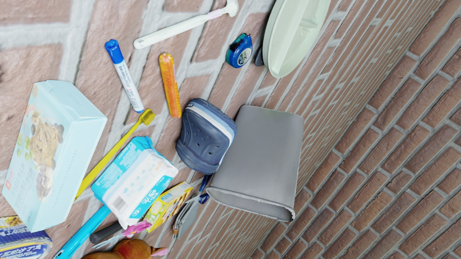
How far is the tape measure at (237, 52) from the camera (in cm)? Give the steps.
Edge pixels: (249, 34), (231, 66)
Physical span across the view ≈ 6.5 cm
Span in pixels = √((249 − 231)² + (66 − 34)²) = 37 px
Focal length ≈ 370 px
Depth = focal length × physical span / span in pixels = 370 × 6.5 / 37 = 65.0 cm
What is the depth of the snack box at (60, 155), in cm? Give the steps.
Edge pixels: (75, 86), (30, 231)
Physical span across the view ≈ 18.0 cm
Span in pixels = √((75 − 30)² + (231 − 86)²) = 152 px
Depth = focal length × physical span / span in pixels = 370 × 18.0 / 152 = 43.8 cm
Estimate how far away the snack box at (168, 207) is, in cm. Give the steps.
Edge pixels: (146, 228), (192, 189)
Physical span across the view ≈ 14.1 cm
Span in pixels = √((192 − 146)² + (228 − 189)²) = 60 px
Depth = focal length × physical span / span in pixels = 370 × 14.1 / 60 = 87.0 cm
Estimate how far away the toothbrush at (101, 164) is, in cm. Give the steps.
Edge pixels: (152, 111), (75, 197)
Physical span across the view ≈ 18.4 cm
Span in pixels = √((152 − 75)² + (197 − 111)²) = 115 px
Depth = focal length × physical span / span in pixels = 370 × 18.4 / 115 = 59.2 cm
